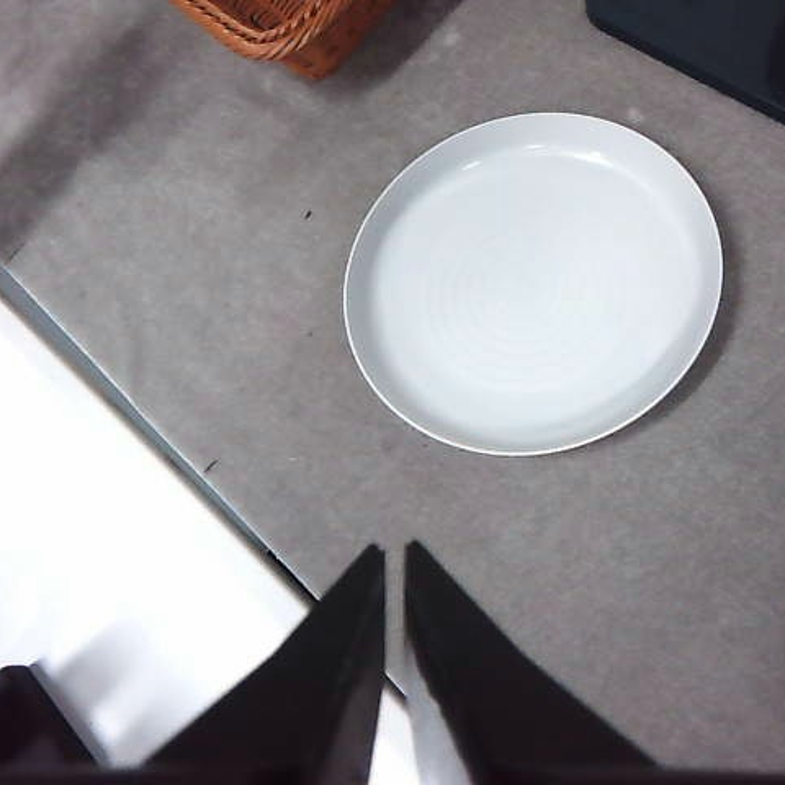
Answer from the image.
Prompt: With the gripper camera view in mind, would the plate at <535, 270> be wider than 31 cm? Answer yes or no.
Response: no

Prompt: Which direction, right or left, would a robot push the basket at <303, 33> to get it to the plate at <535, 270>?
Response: right

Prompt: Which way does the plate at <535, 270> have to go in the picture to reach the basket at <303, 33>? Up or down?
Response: up

